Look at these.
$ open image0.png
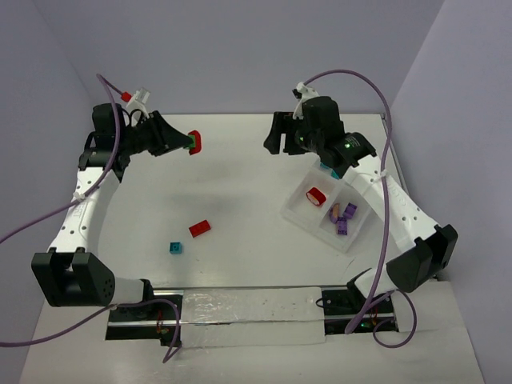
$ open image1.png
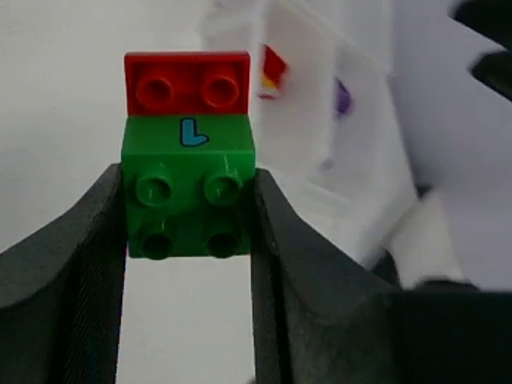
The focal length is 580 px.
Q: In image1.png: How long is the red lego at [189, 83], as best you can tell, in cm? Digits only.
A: 3.2
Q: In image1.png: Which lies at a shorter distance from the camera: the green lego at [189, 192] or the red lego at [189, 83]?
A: green lego
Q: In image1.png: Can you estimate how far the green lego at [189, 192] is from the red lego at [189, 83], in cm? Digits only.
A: 3.6
